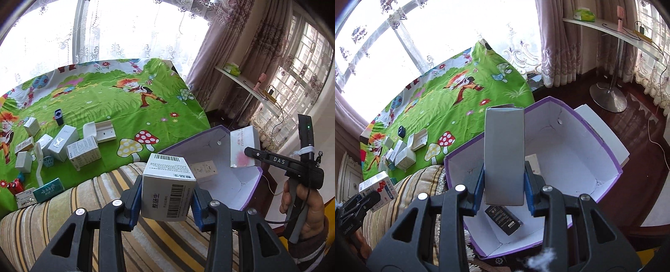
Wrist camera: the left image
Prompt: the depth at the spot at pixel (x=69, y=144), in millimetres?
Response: 244 millimetres.

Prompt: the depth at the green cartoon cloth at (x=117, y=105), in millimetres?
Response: 397 millimetres.

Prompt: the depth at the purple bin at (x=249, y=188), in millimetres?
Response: 344 millimetres.

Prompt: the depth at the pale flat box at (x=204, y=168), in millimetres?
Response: 383 millimetres.

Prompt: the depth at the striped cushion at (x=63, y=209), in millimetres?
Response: 129 millimetres.

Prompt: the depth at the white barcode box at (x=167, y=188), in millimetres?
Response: 87 millimetres.

